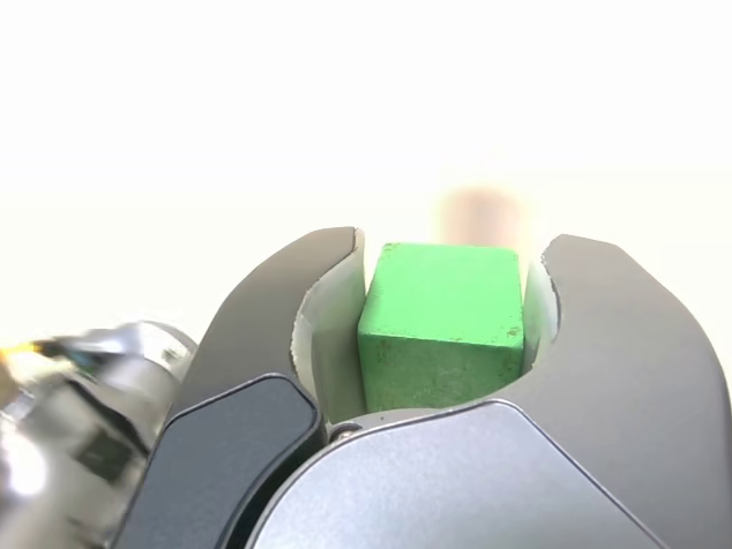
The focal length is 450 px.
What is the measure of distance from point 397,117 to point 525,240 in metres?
0.118

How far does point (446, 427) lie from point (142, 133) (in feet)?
1.029

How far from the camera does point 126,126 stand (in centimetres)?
30.2

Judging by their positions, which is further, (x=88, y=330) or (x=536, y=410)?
(x=88, y=330)

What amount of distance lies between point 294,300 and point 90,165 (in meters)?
0.306

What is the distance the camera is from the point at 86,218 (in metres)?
0.340

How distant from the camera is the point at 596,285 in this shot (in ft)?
0.266

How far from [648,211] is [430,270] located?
23.2 centimetres

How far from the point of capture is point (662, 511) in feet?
0.164

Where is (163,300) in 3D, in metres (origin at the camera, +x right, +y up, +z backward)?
(-0.166, -0.021, -0.366)

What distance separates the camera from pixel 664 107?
0.829 feet

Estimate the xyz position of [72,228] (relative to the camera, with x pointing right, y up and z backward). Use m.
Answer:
(-0.229, 0.036, -0.347)

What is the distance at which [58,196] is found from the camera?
1.097ft

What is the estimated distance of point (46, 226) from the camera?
0.348 metres

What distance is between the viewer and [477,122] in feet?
0.890

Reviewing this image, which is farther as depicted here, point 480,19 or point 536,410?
point 480,19

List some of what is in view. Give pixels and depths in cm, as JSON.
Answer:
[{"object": "green cube", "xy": [441, 325], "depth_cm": 10.6}]

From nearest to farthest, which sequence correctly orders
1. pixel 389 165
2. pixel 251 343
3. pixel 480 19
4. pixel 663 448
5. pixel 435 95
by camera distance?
pixel 663 448, pixel 251 343, pixel 480 19, pixel 435 95, pixel 389 165
